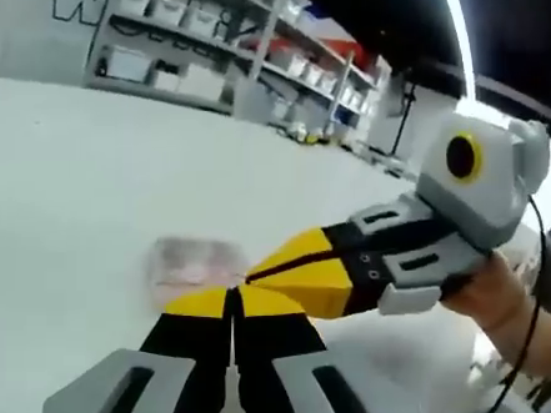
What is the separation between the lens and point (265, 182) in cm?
47.8

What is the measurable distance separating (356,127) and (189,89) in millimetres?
3150

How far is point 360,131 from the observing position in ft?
14.901

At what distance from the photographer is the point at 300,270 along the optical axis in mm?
132

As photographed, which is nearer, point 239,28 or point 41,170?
point 41,170

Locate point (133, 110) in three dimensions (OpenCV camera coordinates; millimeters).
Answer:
(-395, -265, 627)

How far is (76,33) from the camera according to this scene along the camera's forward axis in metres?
1.525

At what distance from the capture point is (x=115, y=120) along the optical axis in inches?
18.80

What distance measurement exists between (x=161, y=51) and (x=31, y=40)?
4.615 ft

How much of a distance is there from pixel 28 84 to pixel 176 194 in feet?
2.575

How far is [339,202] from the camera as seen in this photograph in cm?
53.8

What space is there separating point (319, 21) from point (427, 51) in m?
2.180

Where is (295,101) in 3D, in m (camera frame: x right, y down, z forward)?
(0.309, -1.436, 3.464)

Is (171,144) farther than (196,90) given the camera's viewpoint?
No

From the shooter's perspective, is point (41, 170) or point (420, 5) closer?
point (41, 170)

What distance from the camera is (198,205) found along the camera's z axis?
30.6 cm

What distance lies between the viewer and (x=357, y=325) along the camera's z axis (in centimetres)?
21.7

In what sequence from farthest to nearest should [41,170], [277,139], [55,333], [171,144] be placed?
[277,139]
[171,144]
[41,170]
[55,333]

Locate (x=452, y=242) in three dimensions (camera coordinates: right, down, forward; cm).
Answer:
(10.8, 2.5, 13.3)

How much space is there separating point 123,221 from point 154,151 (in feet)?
0.740

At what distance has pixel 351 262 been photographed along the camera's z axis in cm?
13.1

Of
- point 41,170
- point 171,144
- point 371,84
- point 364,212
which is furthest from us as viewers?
point 371,84

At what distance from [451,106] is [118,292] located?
207.90 inches
